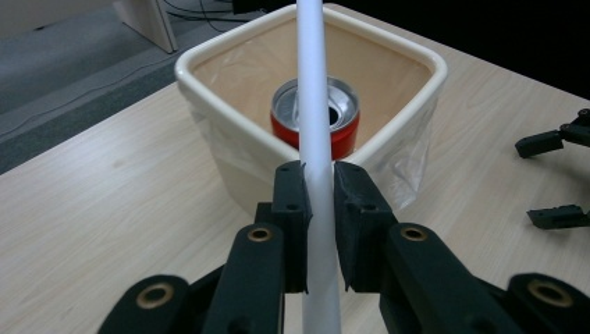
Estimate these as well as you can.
<question>The spot at pixel [124, 14] and the white straw at [311, 105]: which one is nearer to the camera? Reply in plain English.</question>
<answer>Looks like the white straw at [311, 105].</answer>
<question>If I'm looking through this camera, how far away is the spot at pixel [313, 194]? Use meters. Roughly is fine. Reply in plain English.</question>
<answer>It's 0.10 m away.</answer>
<question>So how far is the spot at pixel [508, 227] from the white straw at [311, 105]? Use meters. Roughly is fine. Reply in plain English.</question>
<answer>roughly 0.29 m</answer>
<question>I'd like the distance from the camera to the spot at pixel [75, 66]. Use meters. Roughly is fine. Reply in plain English.</question>
<answer>Roughly 1.52 m.</answer>
